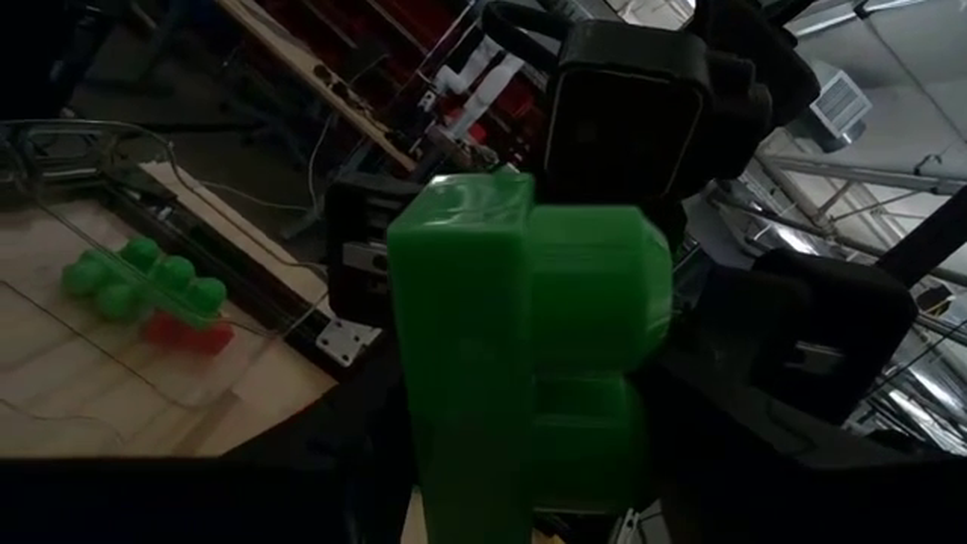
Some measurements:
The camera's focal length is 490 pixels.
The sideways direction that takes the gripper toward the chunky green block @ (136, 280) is left.
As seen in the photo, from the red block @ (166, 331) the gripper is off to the right.
